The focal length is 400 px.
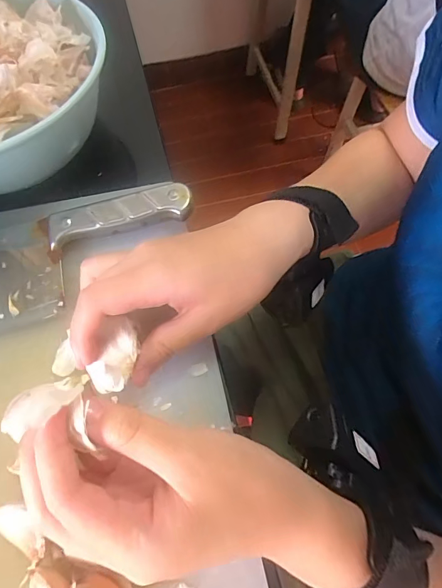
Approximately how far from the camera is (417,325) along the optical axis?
0.282 m

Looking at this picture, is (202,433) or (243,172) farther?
(243,172)

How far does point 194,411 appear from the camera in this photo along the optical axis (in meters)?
0.246

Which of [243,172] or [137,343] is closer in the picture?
[137,343]

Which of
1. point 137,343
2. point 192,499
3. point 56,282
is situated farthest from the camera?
point 56,282

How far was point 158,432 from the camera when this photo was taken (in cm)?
17.3

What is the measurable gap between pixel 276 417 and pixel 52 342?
10.17 inches

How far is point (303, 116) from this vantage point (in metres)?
1.431

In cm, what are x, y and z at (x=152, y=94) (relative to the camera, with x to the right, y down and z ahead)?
(-26.6, -76.2, 140.5)

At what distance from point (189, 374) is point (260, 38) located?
148.9 cm

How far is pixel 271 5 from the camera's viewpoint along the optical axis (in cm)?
126.7

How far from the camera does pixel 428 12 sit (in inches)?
27.95

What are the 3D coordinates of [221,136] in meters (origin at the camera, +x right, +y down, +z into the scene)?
(-0.009, -0.587, 1.410)

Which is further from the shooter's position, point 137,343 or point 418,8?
point 418,8

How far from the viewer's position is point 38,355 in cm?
25.2

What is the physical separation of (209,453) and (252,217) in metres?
0.141

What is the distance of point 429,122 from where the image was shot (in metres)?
0.278

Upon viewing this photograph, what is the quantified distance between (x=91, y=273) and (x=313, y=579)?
18.8 cm

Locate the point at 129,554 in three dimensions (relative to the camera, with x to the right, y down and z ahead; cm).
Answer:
(-3.6, 9.5, 15.4)

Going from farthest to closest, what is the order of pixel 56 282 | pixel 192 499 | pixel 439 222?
pixel 56 282 > pixel 439 222 > pixel 192 499

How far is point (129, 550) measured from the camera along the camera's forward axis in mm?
154

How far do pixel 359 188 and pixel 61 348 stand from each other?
0.242 metres

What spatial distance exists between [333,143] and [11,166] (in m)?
1.064
